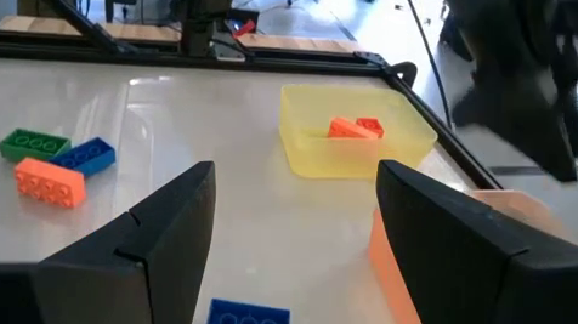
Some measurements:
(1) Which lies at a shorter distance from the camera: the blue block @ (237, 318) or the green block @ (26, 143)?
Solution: blue block
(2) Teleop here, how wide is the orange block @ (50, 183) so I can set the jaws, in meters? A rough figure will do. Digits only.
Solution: 0.04
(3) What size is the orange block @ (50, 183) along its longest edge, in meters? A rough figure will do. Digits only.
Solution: 0.07
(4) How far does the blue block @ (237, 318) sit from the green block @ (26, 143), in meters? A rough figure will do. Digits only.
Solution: 0.30
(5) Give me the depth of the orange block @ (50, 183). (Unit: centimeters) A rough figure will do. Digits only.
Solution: 38
